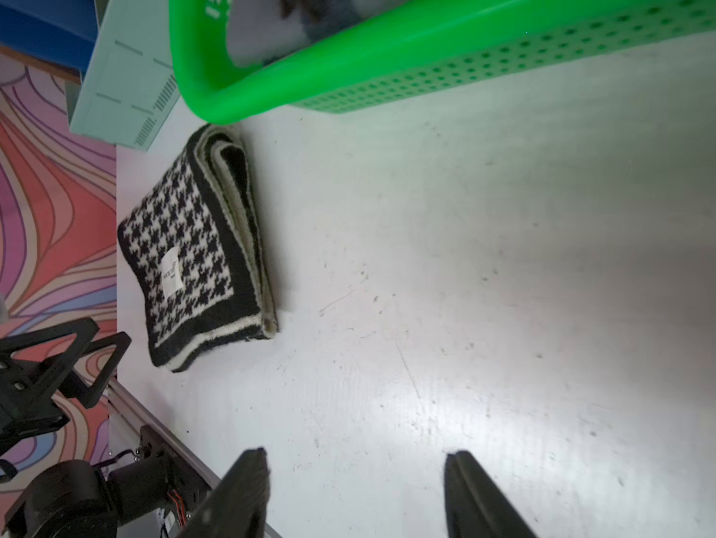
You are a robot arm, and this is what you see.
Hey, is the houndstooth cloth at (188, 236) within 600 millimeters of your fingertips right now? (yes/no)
Yes

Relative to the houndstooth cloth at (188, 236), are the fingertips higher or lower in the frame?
Lower

